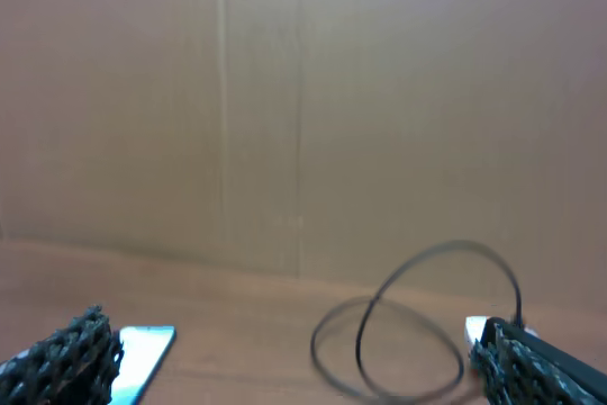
How far is the phone @ (147, 341) displaced vertically from the end effector's aim, in the end effector frame?
a) 11.1 inches down b) 11.1 inches up
Answer: a)
what's the side-to-side gap from the fingers to the phone @ (147, 341)
a) 7.9 inches to the right b) 7.9 inches to the left
Answer: b)
